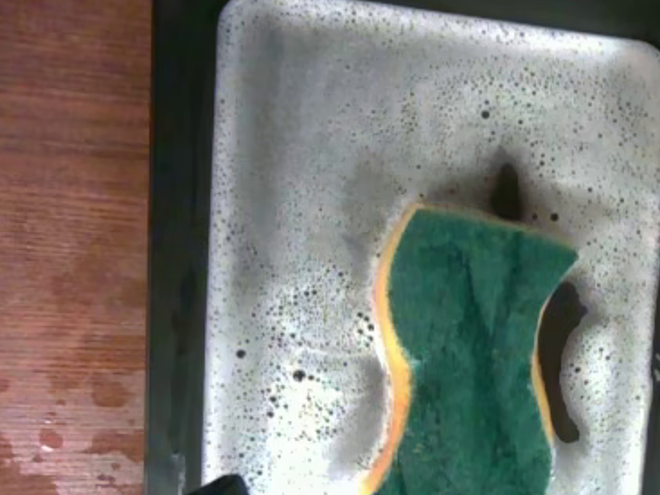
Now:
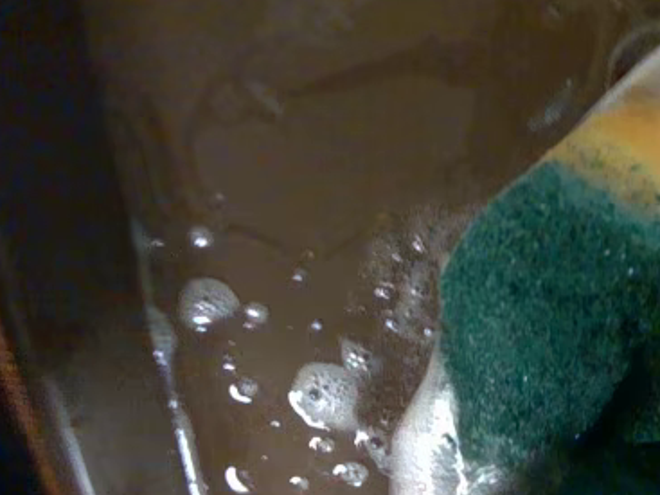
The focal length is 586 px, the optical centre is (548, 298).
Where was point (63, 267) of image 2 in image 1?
out of view
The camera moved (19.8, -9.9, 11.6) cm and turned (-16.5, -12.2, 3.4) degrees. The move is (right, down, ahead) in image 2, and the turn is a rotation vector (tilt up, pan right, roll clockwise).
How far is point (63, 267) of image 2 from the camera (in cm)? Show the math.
Same point in image 1: out of view, so can't triangulate
Depth ≈ 9.8 cm
